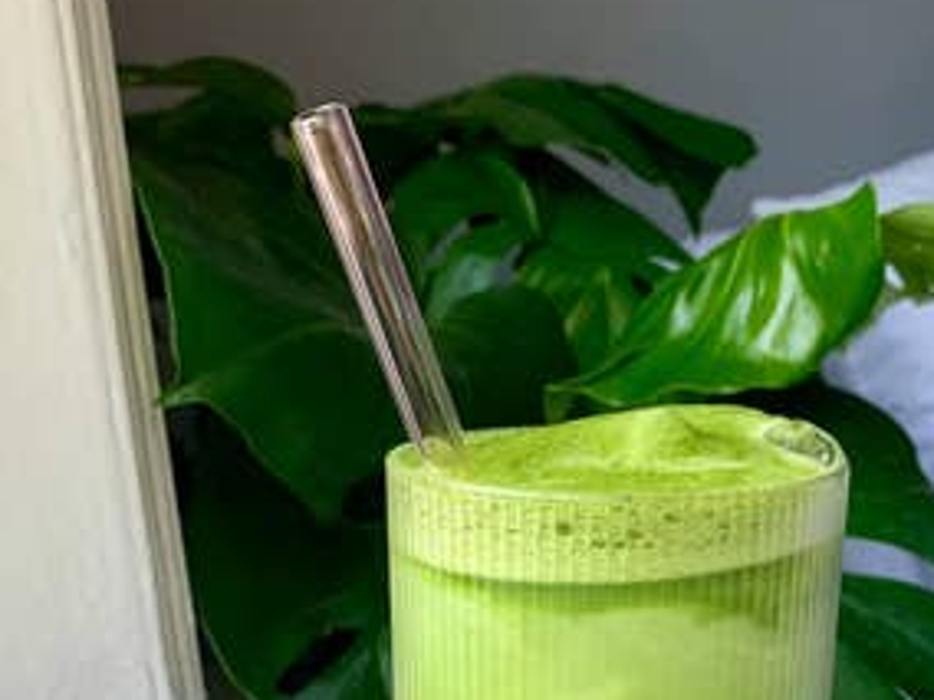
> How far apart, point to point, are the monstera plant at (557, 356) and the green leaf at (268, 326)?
8.9 cm
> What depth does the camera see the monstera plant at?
54.9 cm
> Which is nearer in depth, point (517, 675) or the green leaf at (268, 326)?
point (517, 675)
